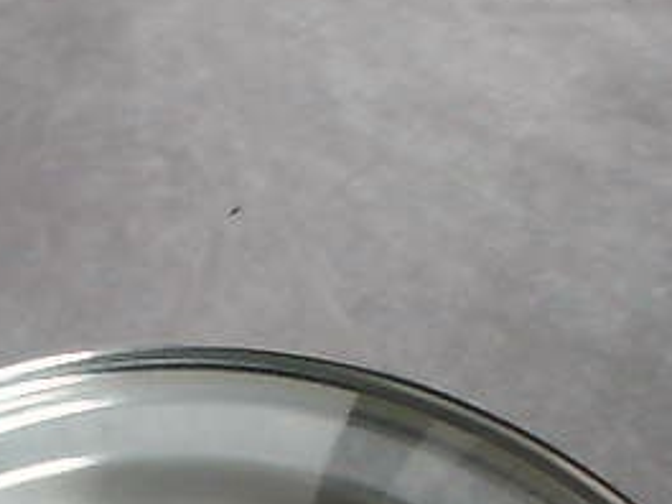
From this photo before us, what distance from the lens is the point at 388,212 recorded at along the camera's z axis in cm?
50.8

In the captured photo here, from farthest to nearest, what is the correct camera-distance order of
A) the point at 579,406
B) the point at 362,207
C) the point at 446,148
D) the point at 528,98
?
the point at 528,98
the point at 446,148
the point at 362,207
the point at 579,406

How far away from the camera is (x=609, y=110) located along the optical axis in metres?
0.587

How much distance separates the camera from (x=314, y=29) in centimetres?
63.0

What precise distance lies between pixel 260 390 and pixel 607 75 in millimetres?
473

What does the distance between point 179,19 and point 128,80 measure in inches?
2.75

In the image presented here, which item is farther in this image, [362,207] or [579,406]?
[362,207]

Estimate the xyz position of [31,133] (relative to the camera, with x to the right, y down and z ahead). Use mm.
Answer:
(-142, -56, 532)

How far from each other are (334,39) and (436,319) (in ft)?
0.728

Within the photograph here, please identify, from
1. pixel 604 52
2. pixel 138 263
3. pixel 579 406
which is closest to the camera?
pixel 579 406

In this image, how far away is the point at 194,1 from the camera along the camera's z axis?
647 mm

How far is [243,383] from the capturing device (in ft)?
0.582

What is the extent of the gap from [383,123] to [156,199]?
0.404ft

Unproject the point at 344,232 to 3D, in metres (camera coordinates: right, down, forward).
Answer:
(0.004, -0.008, 0.494)

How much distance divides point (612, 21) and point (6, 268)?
0.370m

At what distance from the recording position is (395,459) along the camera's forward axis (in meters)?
0.176

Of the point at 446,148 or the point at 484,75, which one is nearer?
the point at 446,148

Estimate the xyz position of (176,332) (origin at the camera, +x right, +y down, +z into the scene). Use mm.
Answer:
(-60, 31, 437)

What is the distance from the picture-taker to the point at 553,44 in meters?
0.637

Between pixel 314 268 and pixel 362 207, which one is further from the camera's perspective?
pixel 362 207

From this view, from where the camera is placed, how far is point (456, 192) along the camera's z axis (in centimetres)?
52.4

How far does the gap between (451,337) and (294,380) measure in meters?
0.276

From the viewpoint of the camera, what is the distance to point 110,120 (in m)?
0.545
